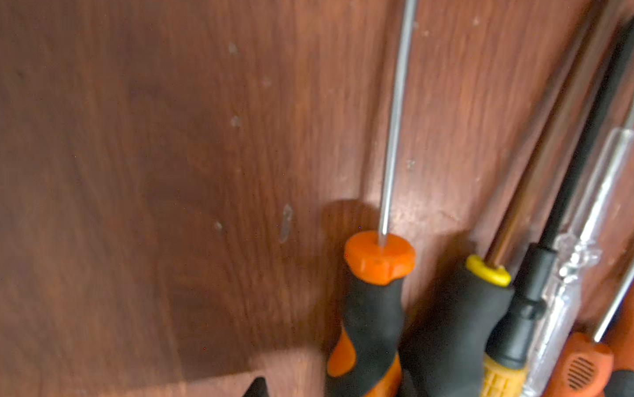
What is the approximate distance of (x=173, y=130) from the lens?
0.074 m

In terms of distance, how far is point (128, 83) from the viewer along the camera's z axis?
7.0cm

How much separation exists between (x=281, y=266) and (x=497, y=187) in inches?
2.90

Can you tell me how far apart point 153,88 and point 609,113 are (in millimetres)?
131

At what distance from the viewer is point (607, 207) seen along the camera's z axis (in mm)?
103

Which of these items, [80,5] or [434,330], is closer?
[80,5]

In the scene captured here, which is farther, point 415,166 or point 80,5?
point 415,166

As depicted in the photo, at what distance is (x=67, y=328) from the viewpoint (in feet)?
0.291

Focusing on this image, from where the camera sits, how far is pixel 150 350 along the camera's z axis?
9.5cm

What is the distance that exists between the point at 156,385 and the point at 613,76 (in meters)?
0.169

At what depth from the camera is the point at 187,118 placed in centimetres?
7.4

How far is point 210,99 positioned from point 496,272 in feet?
0.317

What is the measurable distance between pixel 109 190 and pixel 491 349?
0.130 meters

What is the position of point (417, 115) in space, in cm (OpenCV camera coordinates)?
(2.8, -2.1, 8.1)

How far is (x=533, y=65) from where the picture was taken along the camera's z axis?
3.18 inches

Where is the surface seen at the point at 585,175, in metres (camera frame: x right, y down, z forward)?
(0.090, -0.007, 0.094)

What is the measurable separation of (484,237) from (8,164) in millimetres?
133

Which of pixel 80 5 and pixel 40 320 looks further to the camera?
pixel 40 320

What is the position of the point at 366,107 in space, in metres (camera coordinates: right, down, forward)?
(0.013, -0.022, 0.079)

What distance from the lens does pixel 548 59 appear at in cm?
8.1

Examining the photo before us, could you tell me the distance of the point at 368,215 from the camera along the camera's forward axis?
9.0 centimetres
